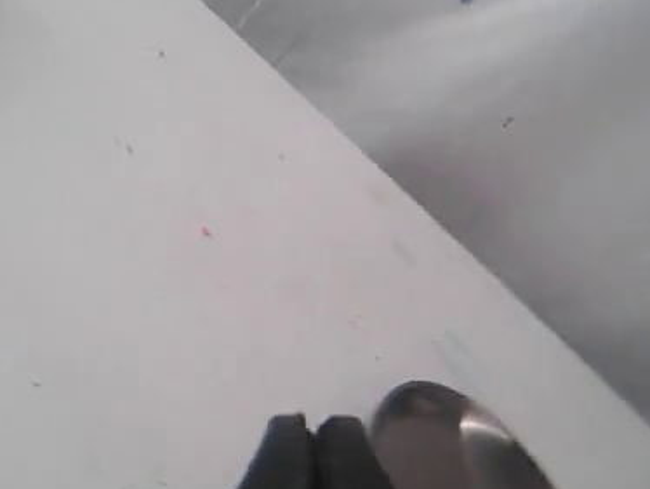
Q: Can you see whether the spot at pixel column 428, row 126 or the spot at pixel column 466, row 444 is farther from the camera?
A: the spot at pixel column 428, row 126
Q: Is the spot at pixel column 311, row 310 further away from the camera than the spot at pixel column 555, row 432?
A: no
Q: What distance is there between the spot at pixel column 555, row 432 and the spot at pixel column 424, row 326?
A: about 16.3 cm
